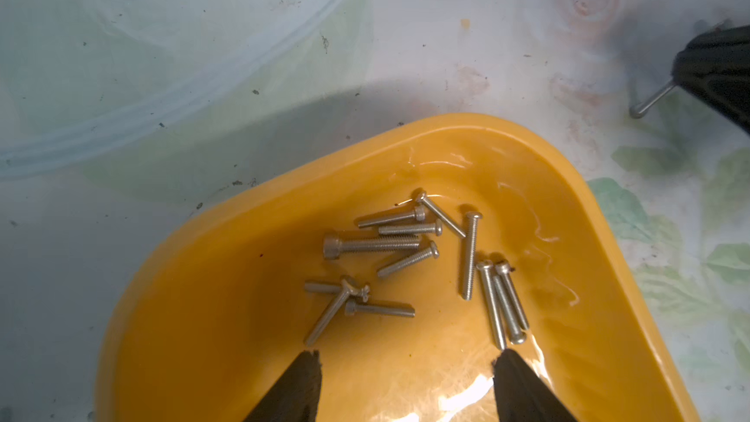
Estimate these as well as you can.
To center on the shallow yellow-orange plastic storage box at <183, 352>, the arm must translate left.
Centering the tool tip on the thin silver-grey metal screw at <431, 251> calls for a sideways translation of 0.013 metres to the right.
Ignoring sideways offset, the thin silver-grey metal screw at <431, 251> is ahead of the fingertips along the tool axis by 0.059 metres.
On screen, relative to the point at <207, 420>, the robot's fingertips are higher.
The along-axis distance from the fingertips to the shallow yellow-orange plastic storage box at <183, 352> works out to 0.006 metres.
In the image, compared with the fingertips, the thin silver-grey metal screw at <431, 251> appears higher.
